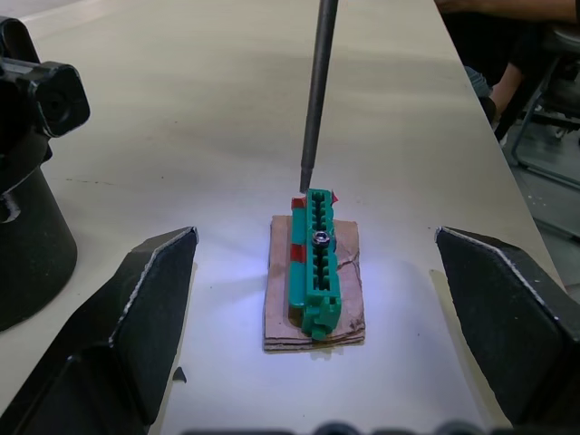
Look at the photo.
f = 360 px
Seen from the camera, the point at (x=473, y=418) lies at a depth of 0.083 m.
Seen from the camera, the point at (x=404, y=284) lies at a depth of 0.112 m.
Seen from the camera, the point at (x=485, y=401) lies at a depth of 0.086 m.
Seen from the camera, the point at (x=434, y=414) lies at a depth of 0.084 m.
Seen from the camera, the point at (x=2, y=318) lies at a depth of 0.090 m.
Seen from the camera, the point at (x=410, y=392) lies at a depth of 0.087 m.
